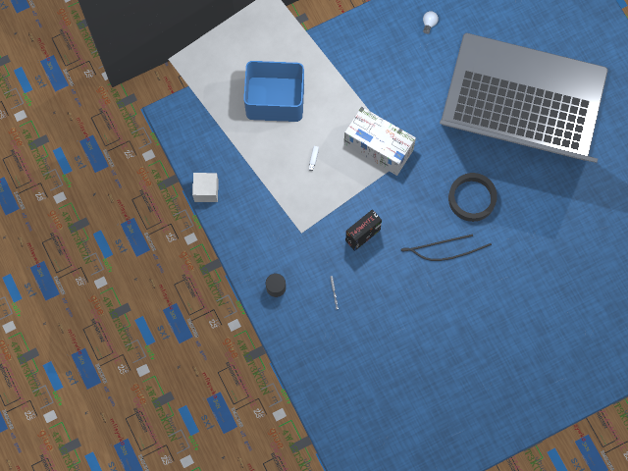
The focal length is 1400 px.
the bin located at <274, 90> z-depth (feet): 10
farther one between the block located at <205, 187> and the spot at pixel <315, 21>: spot at pixel <315, 21>
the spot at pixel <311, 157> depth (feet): 9
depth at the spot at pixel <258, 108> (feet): 9
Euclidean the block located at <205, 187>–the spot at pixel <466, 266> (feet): 2
